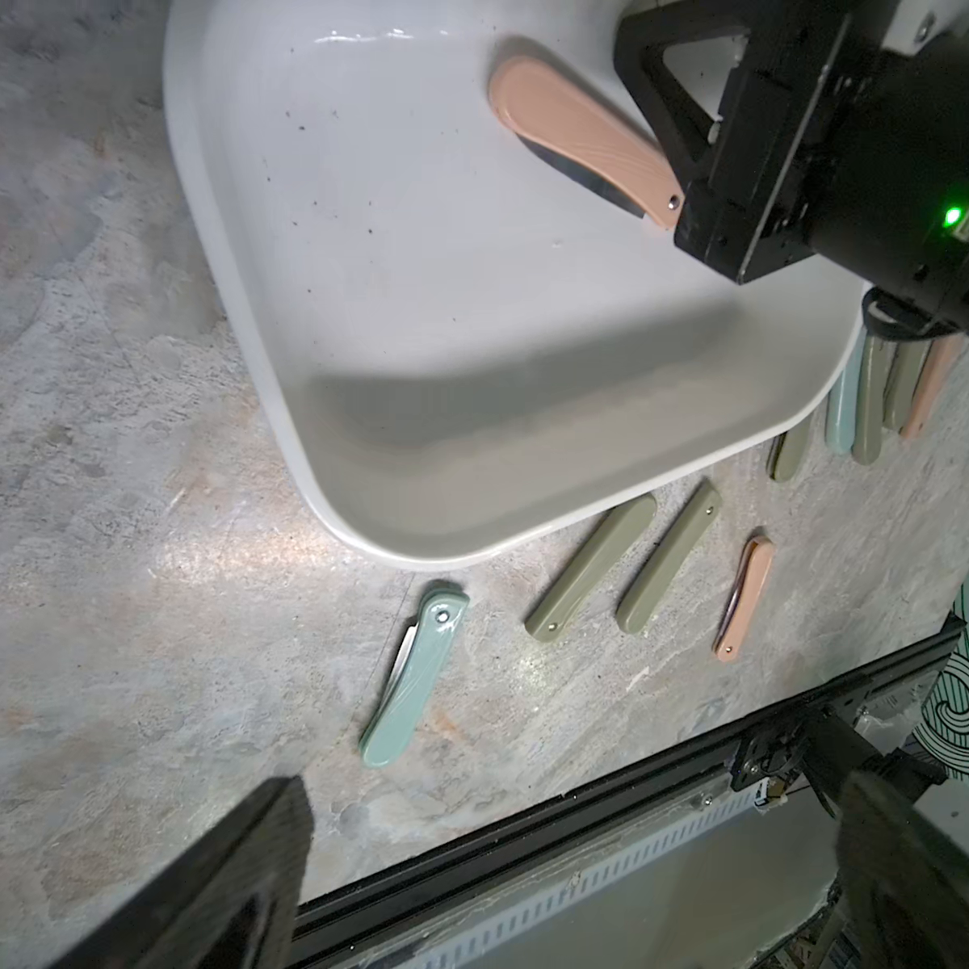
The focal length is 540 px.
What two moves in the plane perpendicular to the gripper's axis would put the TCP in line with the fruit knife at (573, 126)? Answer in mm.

3 to the right, then 111 up

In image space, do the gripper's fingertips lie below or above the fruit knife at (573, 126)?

below

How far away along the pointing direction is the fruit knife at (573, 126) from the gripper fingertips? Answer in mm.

175

